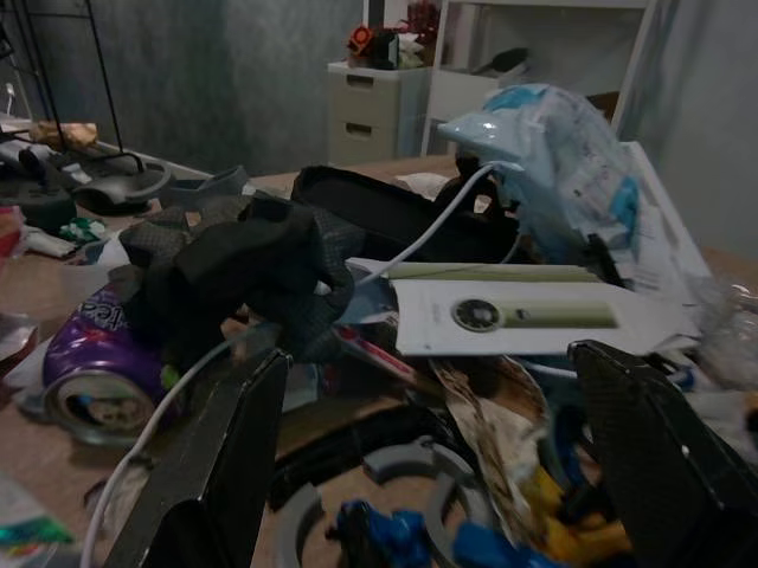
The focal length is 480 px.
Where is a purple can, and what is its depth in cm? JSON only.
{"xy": [101, 373], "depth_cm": 21.9}
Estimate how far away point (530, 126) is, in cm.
32.6
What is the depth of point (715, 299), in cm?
28.9
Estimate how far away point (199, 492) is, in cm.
6.2
